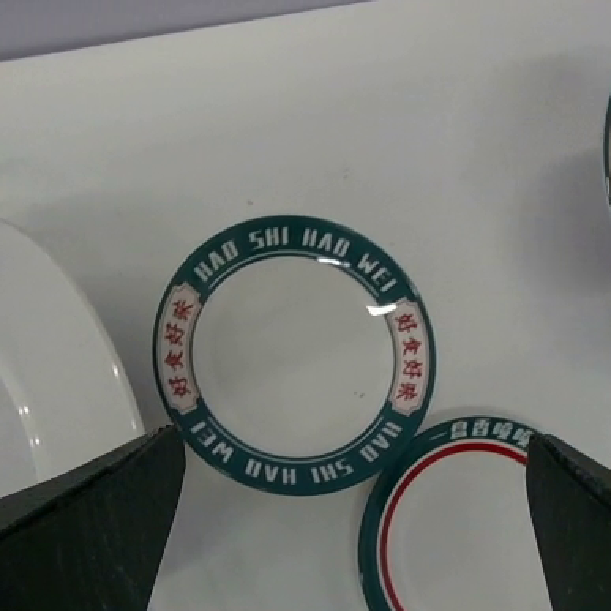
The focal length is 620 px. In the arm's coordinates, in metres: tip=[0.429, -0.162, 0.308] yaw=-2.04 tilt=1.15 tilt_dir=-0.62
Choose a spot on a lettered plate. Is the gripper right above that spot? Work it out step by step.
Lettered plate: pixel (453, 588)
Where the gripper would land: (236, 494)
Error right in the picture ≈ 0.159 m
Error up in the picture ≈ -0.063 m
Picture right, in the arm's axes = (cos(yaw), sin(yaw)) = (cos(-2.04), sin(-2.04)) = (-0.452, -0.892)
Picture up, in the arm's axes = (-sin(yaw), cos(yaw)) = (0.892, -0.452)
Move = error right × picture right + error up × picture up = 0.159 × (-0.452, -0.892) + (-0.063) × (0.892, -0.452) = (-0.128, -0.113) m
Target = tip + move = (0.429, -0.162) + (-0.128, -0.113) = (0.301, -0.275) m
Length of the move = √((-0.128)² + (-0.113)²) = 0.171 m
Lined up (within 0.02 m)? 0.171 ≥ 0.02, so no
